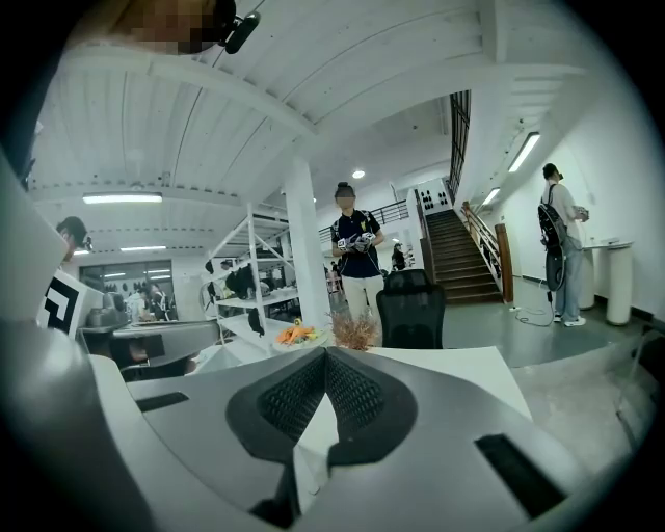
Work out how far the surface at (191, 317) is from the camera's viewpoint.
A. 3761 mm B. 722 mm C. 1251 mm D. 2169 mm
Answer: A. 3761 mm
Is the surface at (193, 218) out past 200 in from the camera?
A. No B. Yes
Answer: A. No
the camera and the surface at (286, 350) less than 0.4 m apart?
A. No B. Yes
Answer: A. No
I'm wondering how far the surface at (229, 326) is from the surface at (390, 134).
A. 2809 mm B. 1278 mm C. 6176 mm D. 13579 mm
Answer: C. 6176 mm
